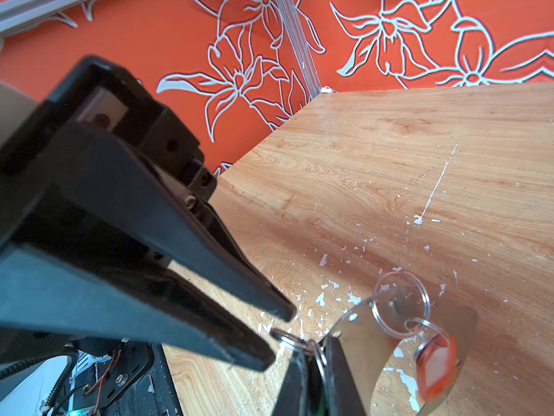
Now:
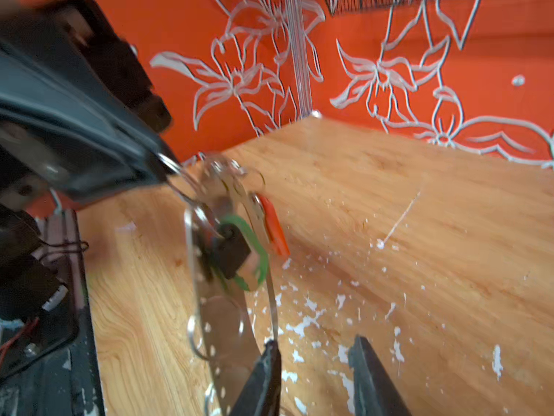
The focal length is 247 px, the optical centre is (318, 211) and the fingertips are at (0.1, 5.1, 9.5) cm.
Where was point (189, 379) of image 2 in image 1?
[253, 391]
